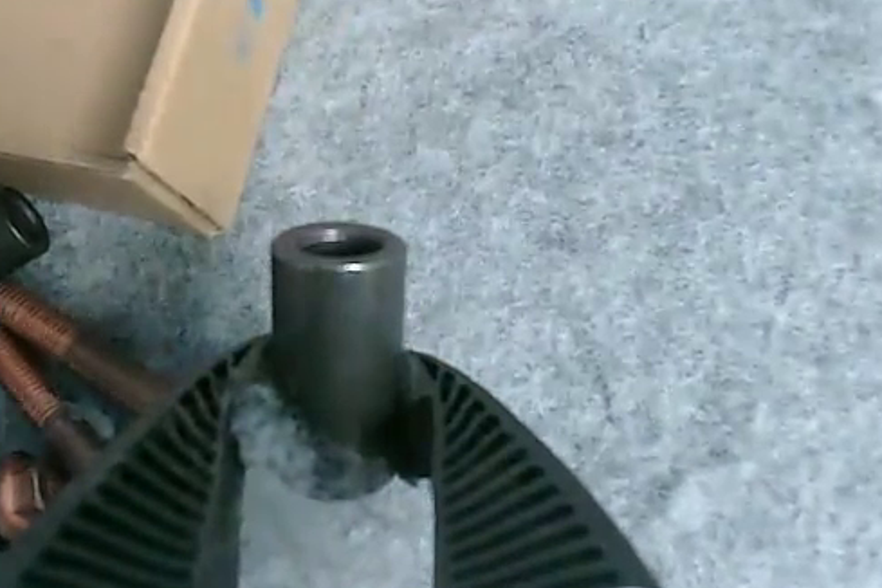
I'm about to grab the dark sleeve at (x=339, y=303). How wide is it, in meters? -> That'd be about 0.018 meters.
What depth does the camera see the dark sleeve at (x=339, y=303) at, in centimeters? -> Approximately 10.5 centimeters.
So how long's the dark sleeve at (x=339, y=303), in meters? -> Probably 0.031 meters.
